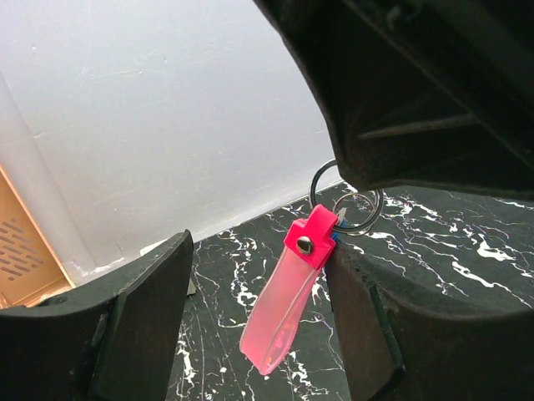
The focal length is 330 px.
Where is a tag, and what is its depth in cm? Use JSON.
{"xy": [269, 332], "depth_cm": 15.0}
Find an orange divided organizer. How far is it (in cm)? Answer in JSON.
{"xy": [34, 276], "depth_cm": 49.4}
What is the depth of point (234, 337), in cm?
38.0
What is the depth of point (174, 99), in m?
0.506
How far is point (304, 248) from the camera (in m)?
0.130
